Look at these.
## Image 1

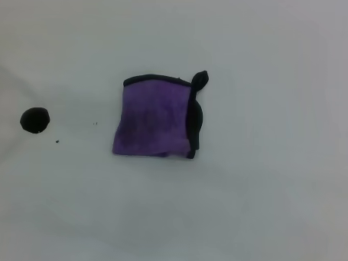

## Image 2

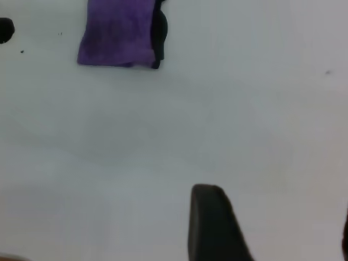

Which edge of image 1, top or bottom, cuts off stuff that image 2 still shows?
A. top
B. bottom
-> B.
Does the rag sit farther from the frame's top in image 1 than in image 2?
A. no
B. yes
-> B.
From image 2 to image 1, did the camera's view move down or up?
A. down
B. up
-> B.
